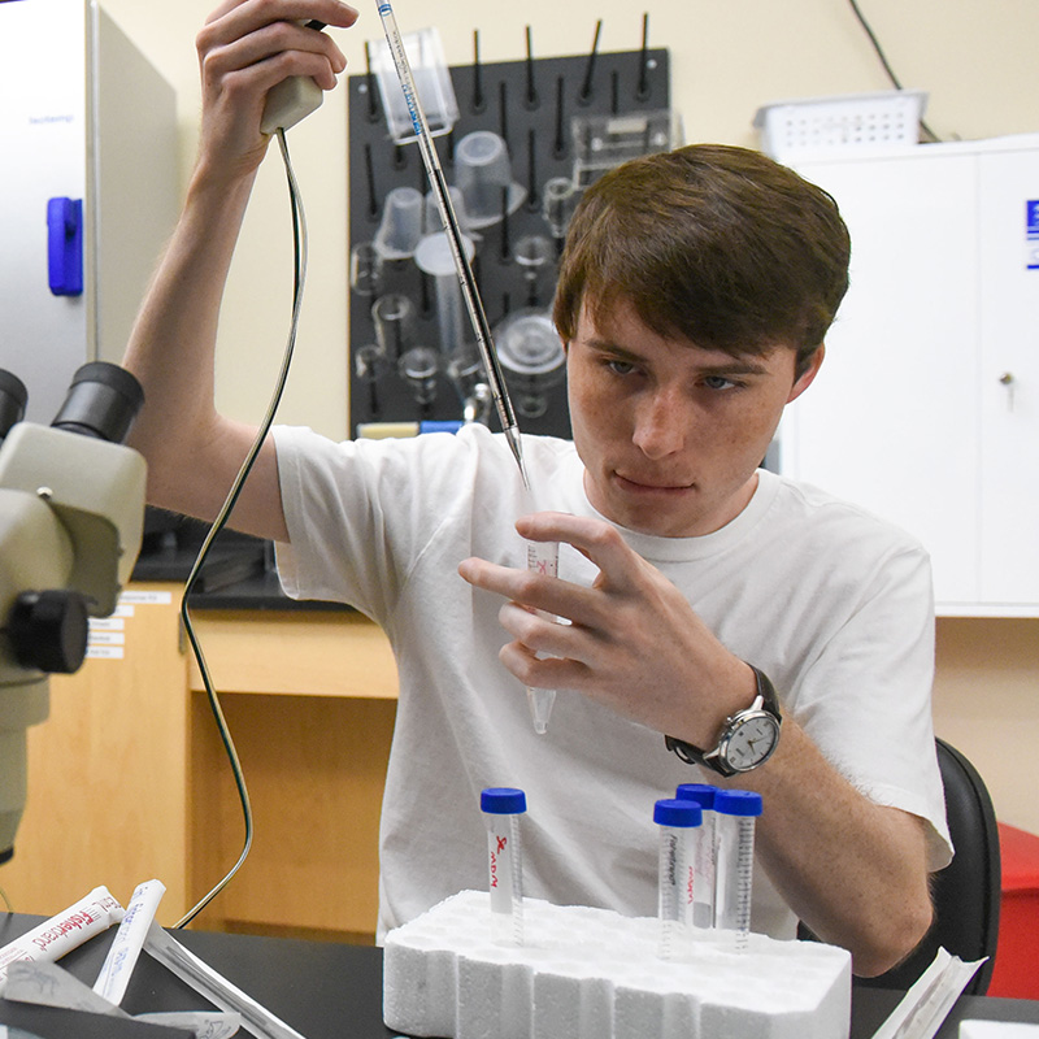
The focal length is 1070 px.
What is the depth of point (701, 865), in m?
0.680
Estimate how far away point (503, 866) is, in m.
0.682
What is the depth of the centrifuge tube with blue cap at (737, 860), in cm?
68.0
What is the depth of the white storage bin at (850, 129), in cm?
225.4
